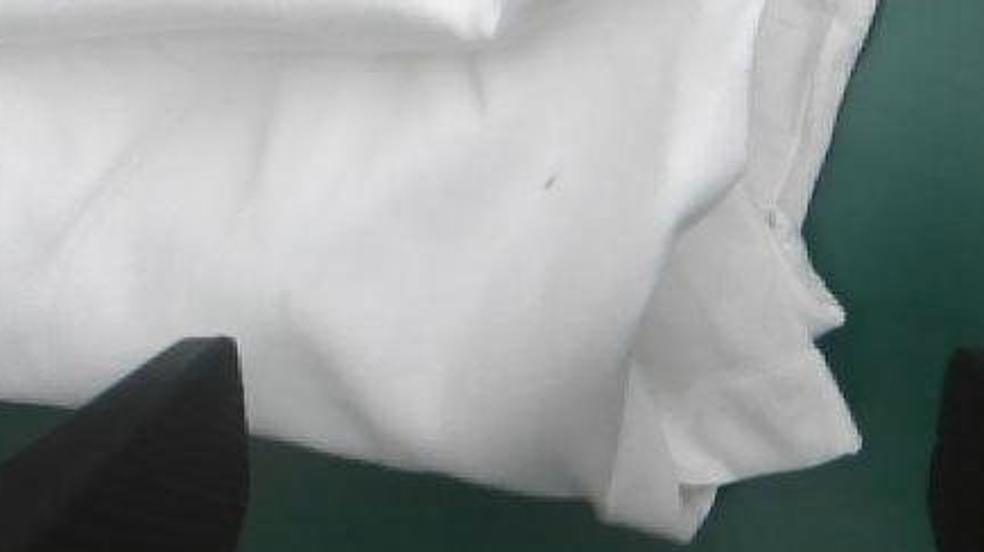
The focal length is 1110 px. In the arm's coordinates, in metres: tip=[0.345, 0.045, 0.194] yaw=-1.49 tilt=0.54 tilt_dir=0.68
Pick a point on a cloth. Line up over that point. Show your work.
Cloth: pixel (568, 209)
Where the gripper would land: (755, 328)
Offset right in the image ≈ -0.032 m
Offset up in the image ≈ 0.024 m
Image right, in the arm's axes = (cos(yaw), sin(yaw)) = (cos(-1.49), sin(-1.49)) = (0.081, -0.997)
Image up, in the arm's axes = (-sin(yaw), cos(yaw)) = (0.997, 0.081)
Move = offset right * image right + offset up * image up = -0.032 * (0.081, -0.997) + 0.024 * (0.997, 0.081) = (0.021, 0.034) m
New position = tip + move = (0.345, 0.045) + (0.021, 0.034) = (0.366, 0.079) m
Length of the move = sqrt(0.021^2 + 0.034^2) = 0.040 m
Lined up already (within 0.02 m)? 0.040 >= 0.02, so no
